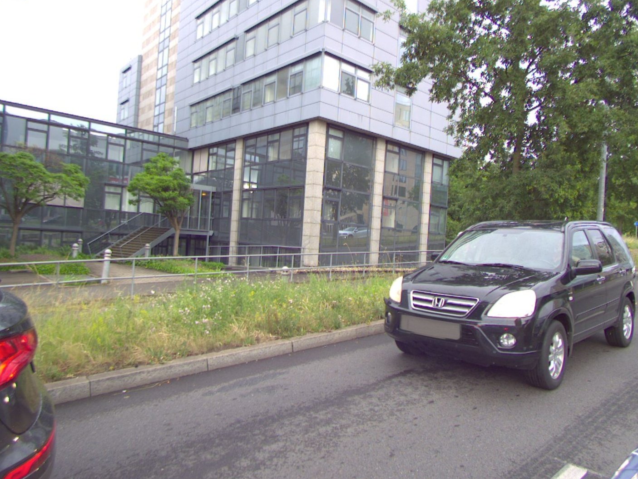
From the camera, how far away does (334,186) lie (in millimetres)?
24994

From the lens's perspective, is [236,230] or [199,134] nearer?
[236,230]

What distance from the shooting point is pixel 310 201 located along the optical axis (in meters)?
24.1

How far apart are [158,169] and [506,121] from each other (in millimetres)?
19274

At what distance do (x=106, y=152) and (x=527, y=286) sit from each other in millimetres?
31561

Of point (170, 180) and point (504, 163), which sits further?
point (170, 180)

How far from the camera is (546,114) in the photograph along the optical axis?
40.0 feet

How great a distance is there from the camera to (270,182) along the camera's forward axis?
27.1 m

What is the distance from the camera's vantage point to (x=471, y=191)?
13.5 metres

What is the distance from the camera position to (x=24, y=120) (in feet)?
88.5

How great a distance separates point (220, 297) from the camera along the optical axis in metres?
6.14

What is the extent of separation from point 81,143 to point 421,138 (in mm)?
26038

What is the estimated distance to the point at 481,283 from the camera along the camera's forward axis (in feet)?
14.9

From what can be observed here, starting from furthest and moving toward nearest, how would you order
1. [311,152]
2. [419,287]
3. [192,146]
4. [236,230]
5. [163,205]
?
[192,146]
[236,230]
[163,205]
[311,152]
[419,287]

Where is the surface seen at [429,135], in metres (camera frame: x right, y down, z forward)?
(7.14, -6.50, 29.79)

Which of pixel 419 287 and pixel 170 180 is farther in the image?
pixel 170 180

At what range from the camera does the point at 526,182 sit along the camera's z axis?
12.6 metres

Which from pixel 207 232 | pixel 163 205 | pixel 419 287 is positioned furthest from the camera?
pixel 207 232

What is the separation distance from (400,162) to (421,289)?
24.9m

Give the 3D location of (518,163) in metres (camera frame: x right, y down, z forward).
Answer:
(5.98, -2.22, 14.07)

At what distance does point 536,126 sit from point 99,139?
27329 mm

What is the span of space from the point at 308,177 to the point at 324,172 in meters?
0.94

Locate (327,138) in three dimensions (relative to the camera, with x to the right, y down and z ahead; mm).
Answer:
(420, -5326, 24722)
